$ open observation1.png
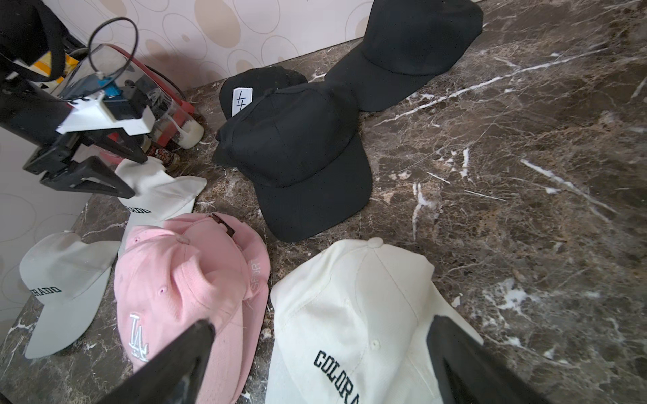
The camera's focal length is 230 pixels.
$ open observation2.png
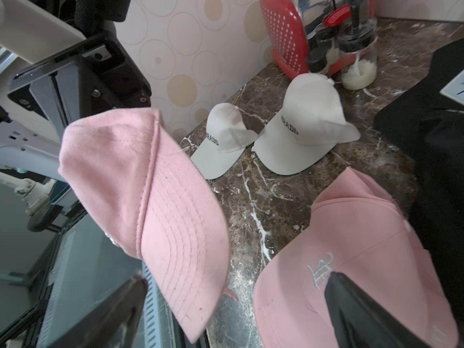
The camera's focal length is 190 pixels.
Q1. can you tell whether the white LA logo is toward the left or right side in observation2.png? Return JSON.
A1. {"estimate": "right"}

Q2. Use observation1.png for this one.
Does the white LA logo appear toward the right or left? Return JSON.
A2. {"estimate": "left"}

